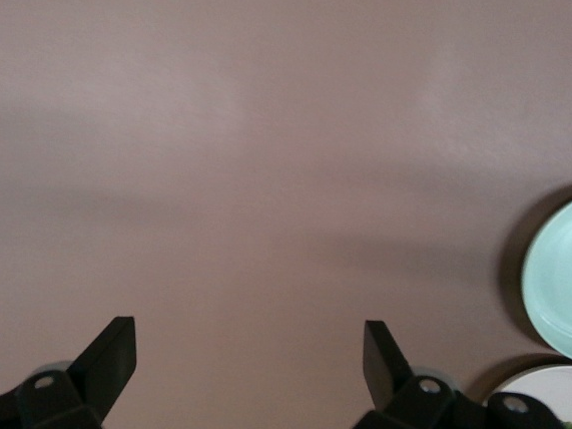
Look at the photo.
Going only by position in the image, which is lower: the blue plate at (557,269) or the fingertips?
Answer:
the fingertips
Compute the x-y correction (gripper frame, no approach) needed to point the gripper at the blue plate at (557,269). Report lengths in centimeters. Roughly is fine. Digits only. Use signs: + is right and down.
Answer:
+31, +4
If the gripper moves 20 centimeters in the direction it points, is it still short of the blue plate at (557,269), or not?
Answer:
yes
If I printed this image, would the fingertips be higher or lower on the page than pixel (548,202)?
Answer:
lower
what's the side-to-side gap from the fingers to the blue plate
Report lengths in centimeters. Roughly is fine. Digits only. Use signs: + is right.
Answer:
+31
